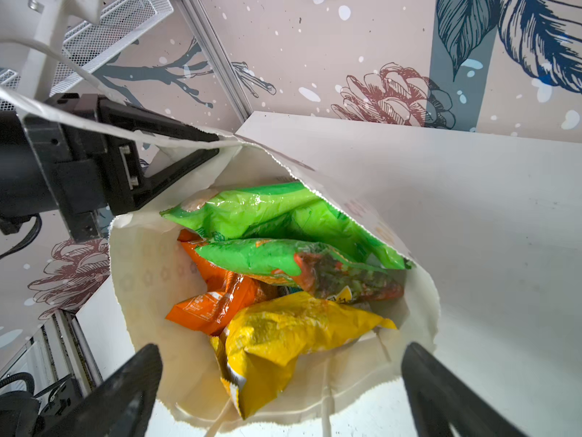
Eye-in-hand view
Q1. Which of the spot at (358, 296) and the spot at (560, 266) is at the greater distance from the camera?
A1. spot at (560, 266)

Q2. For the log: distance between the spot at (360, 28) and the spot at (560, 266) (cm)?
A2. 45.7

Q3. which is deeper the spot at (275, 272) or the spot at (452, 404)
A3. spot at (275, 272)

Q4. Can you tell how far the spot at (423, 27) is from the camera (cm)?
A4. 40.6

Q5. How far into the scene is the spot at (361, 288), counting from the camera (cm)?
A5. 16.0

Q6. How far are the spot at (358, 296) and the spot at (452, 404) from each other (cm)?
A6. 9.1

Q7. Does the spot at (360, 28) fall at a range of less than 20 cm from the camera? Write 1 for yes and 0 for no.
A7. 0

